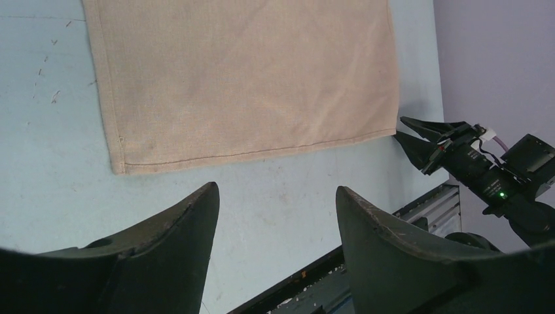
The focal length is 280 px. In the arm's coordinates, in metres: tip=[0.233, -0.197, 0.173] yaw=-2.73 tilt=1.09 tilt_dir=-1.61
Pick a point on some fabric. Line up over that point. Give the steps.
Fabric: at (239, 80)
Spot straight below the gripper: (171, 182)
Gap right in the image ≈ 0.076 m
Gap up in the image ≈ 0.117 m
Image right, in the arm's axes = (cos(yaw), sin(yaw)) = (cos(-2.73), sin(-2.73)) = (-0.916, -0.400)
Image up, in the arm's axes = (-sin(yaw), cos(yaw)) = (0.400, -0.916)
Move = gap right × image right + gap up × image up = 0.076 × (-0.916, -0.400) + 0.117 × (0.400, -0.916) = (-0.023, -0.138) m
New position = tip + move = (0.233, -0.197) + (-0.023, -0.138) = (0.210, -0.335) m
Length of the move = √((-0.023)² + (-0.138)²) = 0.140 m
Already lined up (within 0.02 m)? 0.140 ≥ 0.02, so no
